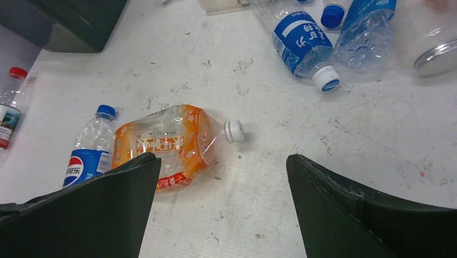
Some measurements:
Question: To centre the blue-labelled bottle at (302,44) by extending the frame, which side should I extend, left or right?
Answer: right

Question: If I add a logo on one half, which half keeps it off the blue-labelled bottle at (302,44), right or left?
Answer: left

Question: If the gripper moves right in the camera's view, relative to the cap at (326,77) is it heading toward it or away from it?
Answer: toward it

